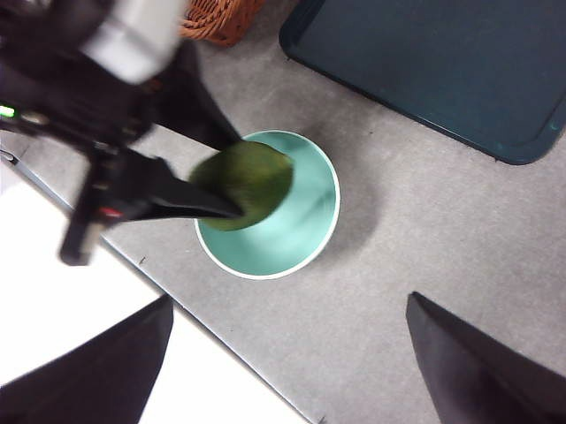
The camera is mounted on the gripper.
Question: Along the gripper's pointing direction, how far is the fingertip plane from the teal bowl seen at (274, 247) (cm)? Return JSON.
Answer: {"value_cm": 20.8}

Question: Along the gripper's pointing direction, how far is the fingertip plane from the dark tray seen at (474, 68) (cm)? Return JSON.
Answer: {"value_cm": 25.8}

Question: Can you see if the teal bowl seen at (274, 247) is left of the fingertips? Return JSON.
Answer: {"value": true}

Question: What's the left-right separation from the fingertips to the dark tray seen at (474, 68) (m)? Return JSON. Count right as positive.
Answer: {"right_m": 0.157}

